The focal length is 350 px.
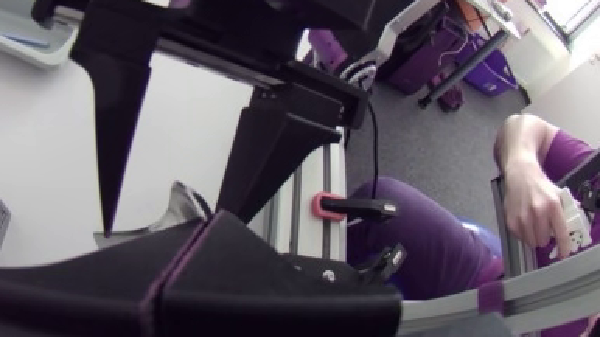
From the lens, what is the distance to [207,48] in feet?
0.426

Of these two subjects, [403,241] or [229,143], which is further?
[403,241]

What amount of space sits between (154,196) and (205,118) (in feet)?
0.394

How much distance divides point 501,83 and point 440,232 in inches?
90.24

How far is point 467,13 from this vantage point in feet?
5.325

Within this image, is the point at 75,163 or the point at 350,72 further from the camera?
the point at 350,72

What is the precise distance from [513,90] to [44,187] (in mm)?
3909

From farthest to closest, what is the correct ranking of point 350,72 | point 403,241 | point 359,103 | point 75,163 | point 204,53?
point 403,241, point 350,72, point 75,163, point 359,103, point 204,53

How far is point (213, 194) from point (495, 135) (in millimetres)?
2631

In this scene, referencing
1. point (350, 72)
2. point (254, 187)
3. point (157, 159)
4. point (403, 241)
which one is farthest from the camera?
point (403, 241)

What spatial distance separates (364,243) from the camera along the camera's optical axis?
2.543 feet

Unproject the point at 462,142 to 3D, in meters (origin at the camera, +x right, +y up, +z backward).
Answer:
(1.063, 0.142, -2.117)

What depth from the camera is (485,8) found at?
4.509 ft

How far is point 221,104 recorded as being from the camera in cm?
43.4

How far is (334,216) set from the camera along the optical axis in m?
0.391

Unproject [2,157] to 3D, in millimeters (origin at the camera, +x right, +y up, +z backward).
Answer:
(-301, 3, -267)

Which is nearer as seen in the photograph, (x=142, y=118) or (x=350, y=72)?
(x=142, y=118)

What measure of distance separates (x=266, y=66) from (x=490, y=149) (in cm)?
257.5

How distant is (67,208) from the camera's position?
29.1 cm

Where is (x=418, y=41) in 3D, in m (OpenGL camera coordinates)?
(0.494, 0.487, -1.293)

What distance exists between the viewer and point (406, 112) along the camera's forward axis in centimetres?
192.0

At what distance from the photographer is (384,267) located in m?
0.368

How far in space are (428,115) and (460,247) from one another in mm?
1378
